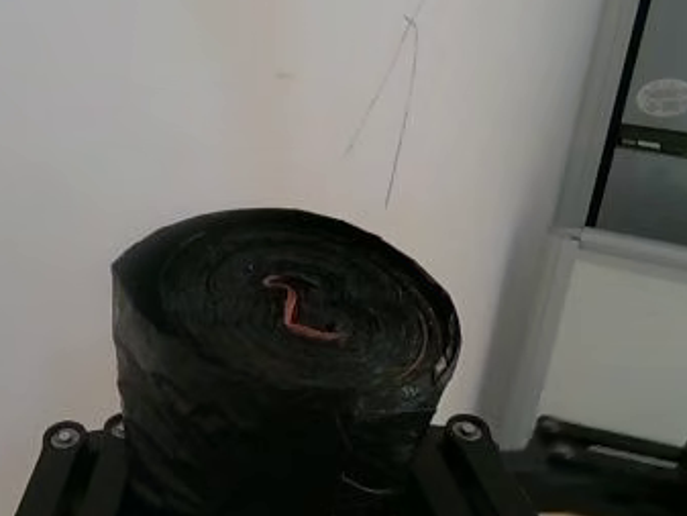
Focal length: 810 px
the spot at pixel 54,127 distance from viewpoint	9.3 in
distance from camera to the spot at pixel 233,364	4.8 in
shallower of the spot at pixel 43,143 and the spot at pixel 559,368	the spot at pixel 43,143
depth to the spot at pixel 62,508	5.5 in
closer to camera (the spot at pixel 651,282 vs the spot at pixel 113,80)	the spot at pixel 113,80
